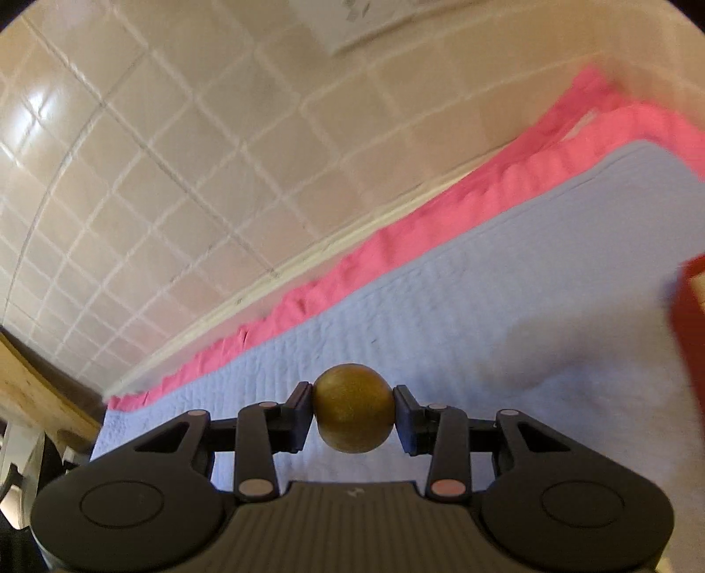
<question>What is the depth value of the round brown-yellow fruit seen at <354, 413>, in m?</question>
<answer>0.121 m</answer>
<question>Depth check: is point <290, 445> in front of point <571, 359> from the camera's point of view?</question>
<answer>Yep</answer>
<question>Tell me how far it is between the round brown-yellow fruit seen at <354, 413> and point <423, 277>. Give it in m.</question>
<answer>0.213 m</answer>
